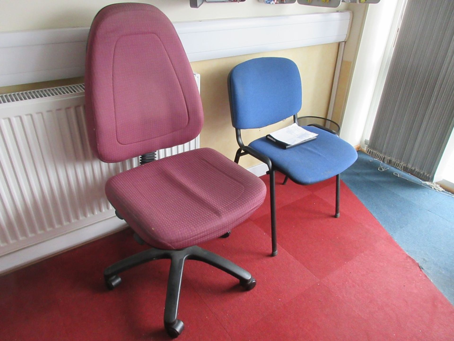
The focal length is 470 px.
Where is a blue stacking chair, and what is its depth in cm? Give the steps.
Pixel: (276, 105)
Endpoints: (243, 62), (337, 217)
Size in pixels = √((337 − 243)² + (217 − 62)²) = 181 px
Actual size ≈ 72.9 cm
Depth = focal length × actual size ÷ size in pixels = 470 × 72.9 ÷ 181 = 189.3 cm
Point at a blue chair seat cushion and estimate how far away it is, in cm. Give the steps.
Pixel: (310, 157)
Endpoints: (249, 146), (357, 157)
Size in pixels = √((357 − 249)² + (157 − 146)²) = 109 px
Actual size ≈ 42.6 cm
Depth = focal length × actual size ÷ size in pixels = 470 × 42.6 ÷ 109 = 183.7 cm
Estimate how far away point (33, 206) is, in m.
1.67
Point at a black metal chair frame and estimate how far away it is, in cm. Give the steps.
Pixel: (272, 177)
Endpoints: (229, 87), (276, 253)
Size in pixels = √((276 − 229)² + (253 − 87)²) = 173 px
Actual size ≈ 67.7 cm
Depth = focal length × actual size ÷ size in pixels = 470 × 67.7 ÷ 173 = 183.9 cm
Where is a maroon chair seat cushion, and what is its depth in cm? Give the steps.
Pixel: (185, 197)
Endpoints: (112, 204), (265, 190)
Size in pixels = √((265 − 112)² + (204 − 190)²) = 154 px
Actual size ≈ 49.3 cm
Depth = focal length × actual size ÷ size in pixels = 470 × 49.3 ÷ 154 = 150.5 cm
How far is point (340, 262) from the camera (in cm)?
187.7
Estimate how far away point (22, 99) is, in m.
1.52
